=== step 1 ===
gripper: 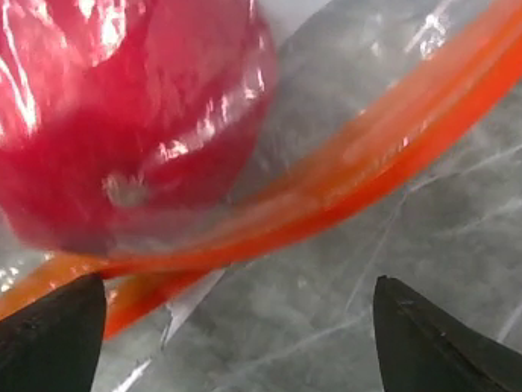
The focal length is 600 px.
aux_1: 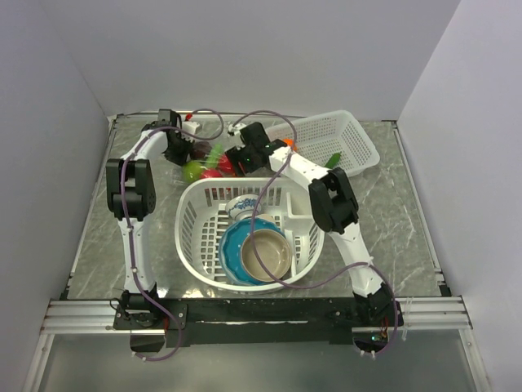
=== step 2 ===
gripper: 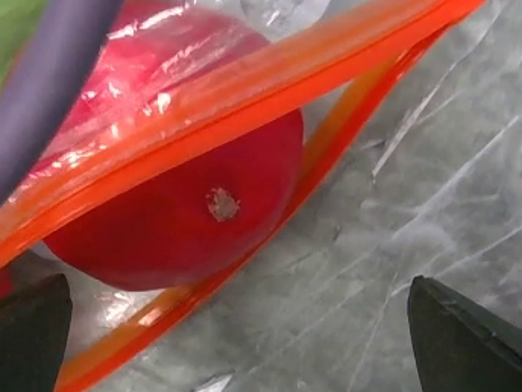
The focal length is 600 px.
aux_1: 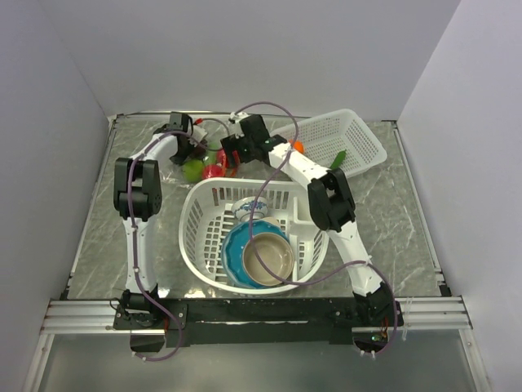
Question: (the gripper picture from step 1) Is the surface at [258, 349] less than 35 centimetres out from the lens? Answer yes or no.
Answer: Yes

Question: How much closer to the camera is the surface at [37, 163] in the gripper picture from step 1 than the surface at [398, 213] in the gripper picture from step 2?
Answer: 5.7 centimetres

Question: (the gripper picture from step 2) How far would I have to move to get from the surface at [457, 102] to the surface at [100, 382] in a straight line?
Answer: ~14.8 centimetres

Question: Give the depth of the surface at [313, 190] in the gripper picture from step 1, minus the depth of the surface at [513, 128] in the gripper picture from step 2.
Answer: -3.1 centimetres

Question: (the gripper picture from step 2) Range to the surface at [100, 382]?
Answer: ~20.0 centimetres

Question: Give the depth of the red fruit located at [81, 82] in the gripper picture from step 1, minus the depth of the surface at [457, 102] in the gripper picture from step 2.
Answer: -5.7 centimetres

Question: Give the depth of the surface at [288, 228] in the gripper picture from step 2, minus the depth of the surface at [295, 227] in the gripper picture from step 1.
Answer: 3.9 centimetres

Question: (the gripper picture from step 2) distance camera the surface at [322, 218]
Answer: ~19.0 centimetres

